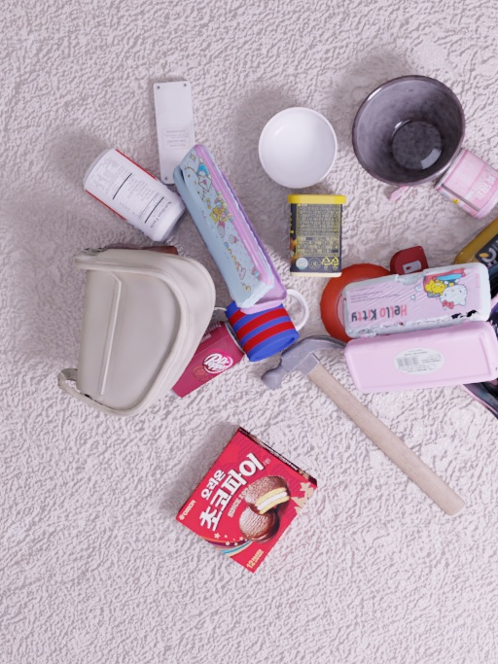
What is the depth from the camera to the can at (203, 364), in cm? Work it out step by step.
Edge pixels: (172, 389), (240, 347)
Physical span across the view ≈ 10.9 cm
Span in the image = √((240 - 172)² + (389 - 347)²) = 80 px
Focal length ≈ 890 px
Depth = focal length × physical span / span in the image = 890 × 10.9 / 80 = 121.3 cm
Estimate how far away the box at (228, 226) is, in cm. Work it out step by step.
Edge pixels: (188, 151), (264, 302)
Physical span across the view ≈ 21.5 cm
Span in the image = √((264 - 188)² + (302 - 151)²) = 169 px
Depth = focal length × physical span / span in the image = 890 × 21.5 / 169 = 113.2 cm
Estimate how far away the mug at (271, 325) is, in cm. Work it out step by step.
Edge pixels: (230, 331), (308, 314)
Physical span across the view ≈ 10.8 cm
Span in the image = √((308 - 230)² + (331 - 314)²) = 80 px
Depth = focal length × physical span / span in the image = 890 × 10.8 / 80 = 120.2 cm
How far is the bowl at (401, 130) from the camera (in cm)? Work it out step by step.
Edge pixels: (351, 130), (464, 130)
Physical span across the view ≈ 14.7 cm
Span in the image = 464 - 351 = 113 px
Depth = focal length × physical span / span in the image = 890 × 14.7 / 113 = 115.8 cm
